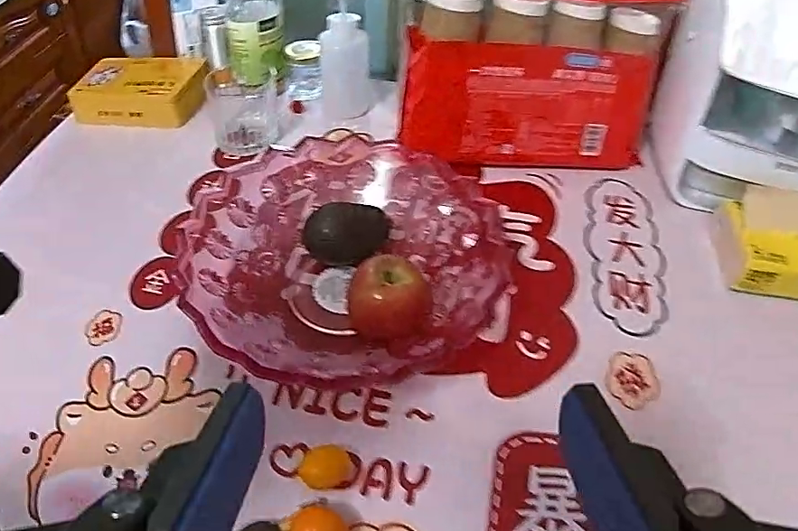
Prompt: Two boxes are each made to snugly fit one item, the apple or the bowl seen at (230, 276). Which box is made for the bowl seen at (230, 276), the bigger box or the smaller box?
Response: the bigger box

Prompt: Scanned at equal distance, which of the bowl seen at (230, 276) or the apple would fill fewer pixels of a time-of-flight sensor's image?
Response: the apple

